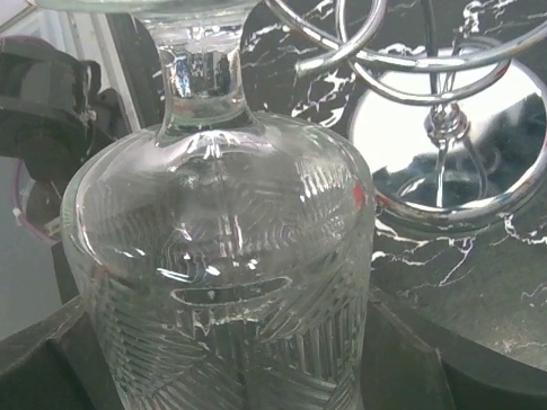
| point-to-point distance pixel [133, 62]–pixel [76, 63] (inches) | 6 |
| range to pixel [316, 223] (inches) | 4 |
| pixel [393, 239] to pixel [316, 223] straight line (inches) | 11 |
| pixel [133, 62] distance from lens (inches) | 21 |
